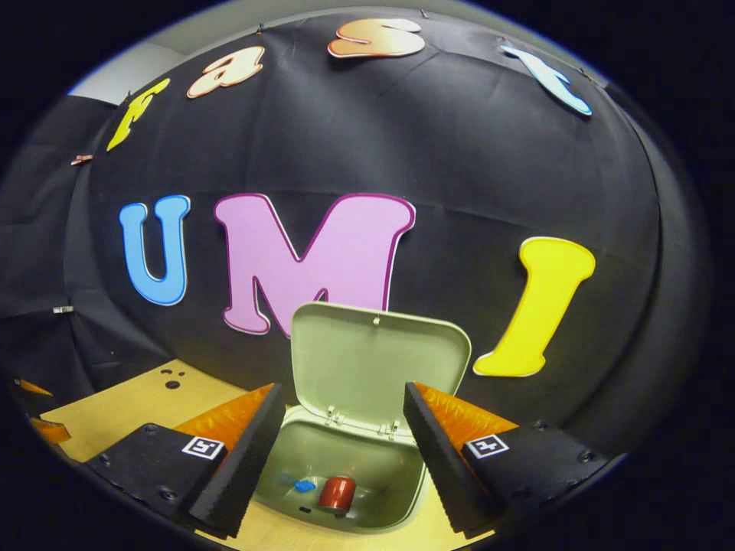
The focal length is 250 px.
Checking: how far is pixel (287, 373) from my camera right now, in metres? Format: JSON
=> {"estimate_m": 0.466}
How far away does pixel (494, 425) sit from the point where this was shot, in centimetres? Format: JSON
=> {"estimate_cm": 8.0}
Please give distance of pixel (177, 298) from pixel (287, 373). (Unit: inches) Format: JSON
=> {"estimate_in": 12.9}
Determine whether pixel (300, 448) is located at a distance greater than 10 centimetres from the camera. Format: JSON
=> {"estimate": true}
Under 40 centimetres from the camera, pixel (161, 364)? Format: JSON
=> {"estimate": false}
